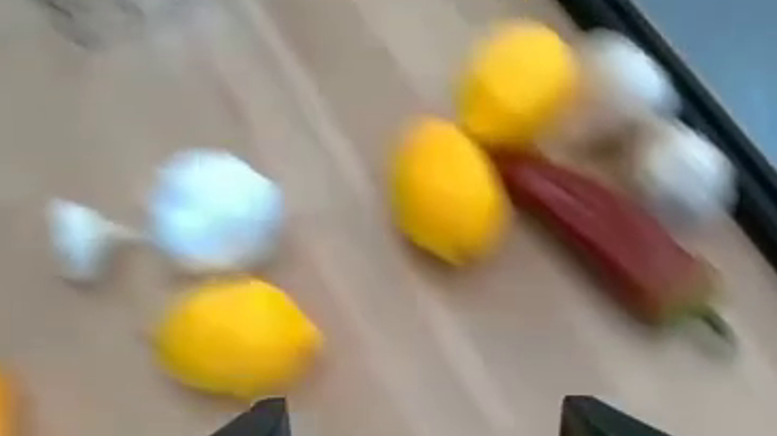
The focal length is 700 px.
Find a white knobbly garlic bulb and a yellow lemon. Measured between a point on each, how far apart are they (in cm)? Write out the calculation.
White knobbly garlic bulb: pixel (217, 201), depth ≈ 30.7 cm
Yellow lemon: pixel (240, 340), depth ≈ 29.1 cm
Offset in the image plane ≈ 6.2 cm
Depth offset = 30.7 - 29.1 = 1.6 cm
Distance = sqrt(offset in the image plane^2 + depth offset^2) = sqrt(6.2^2 + 1.6^2) = 6.4 cm
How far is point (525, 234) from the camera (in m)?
0.347
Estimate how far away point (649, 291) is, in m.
0.304
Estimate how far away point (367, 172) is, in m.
0.362
